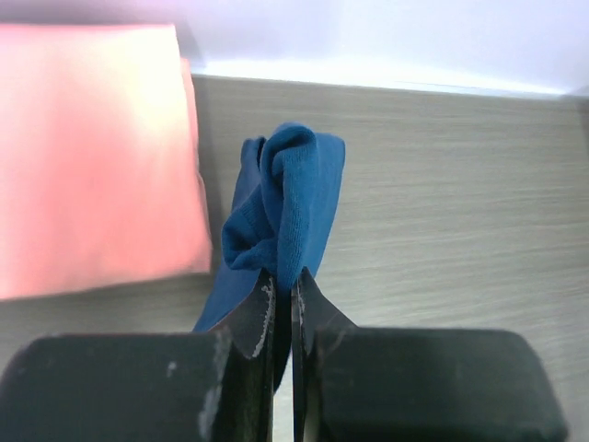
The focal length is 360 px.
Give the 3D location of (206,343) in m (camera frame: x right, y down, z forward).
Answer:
(-0.008, 0.011, 0.033)

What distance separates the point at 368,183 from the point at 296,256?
360 mm

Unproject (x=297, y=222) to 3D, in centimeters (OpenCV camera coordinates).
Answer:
(0.1, 0.0, 12.4)

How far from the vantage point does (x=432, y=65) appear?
482mm

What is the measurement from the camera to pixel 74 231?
0.982 feet

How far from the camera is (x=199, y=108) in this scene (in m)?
0.418

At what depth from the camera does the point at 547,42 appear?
0.453 metres

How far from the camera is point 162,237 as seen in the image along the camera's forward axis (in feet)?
1.049

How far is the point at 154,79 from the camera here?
0.317m

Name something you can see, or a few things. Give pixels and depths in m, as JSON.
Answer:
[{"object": "salmon-pink t-shirt", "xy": [92, 147], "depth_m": 0.304}]

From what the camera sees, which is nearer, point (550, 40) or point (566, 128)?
point (550, 40)

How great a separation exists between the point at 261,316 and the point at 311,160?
6.0 centimetres

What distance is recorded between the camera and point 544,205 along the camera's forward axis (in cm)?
54.7

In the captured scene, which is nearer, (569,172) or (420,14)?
(420,14)

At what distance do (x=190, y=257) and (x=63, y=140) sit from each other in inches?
5.62

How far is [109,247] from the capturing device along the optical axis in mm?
307

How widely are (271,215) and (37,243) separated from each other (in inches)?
10.26
